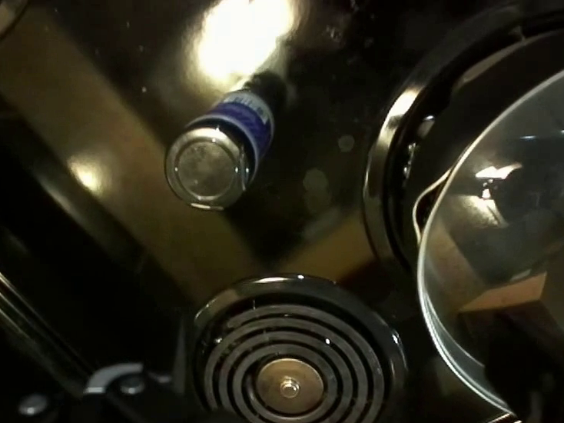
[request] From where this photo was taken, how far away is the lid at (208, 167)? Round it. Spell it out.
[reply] Eleven inches.
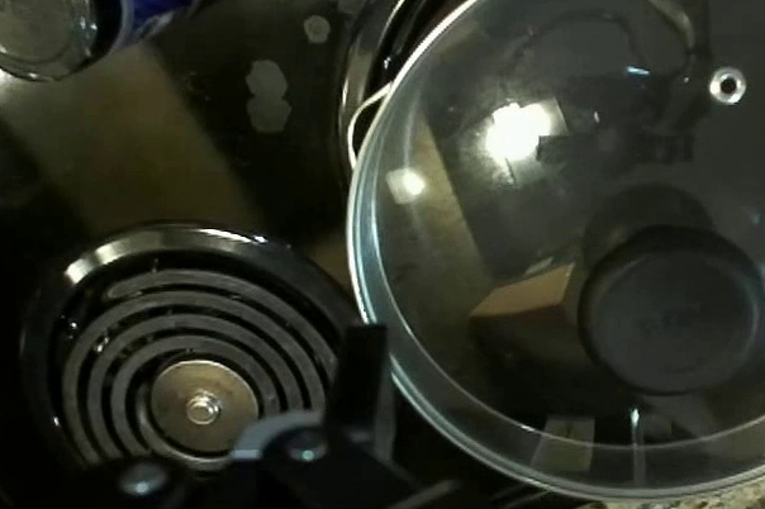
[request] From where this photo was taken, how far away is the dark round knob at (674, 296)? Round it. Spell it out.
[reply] Ten inches.
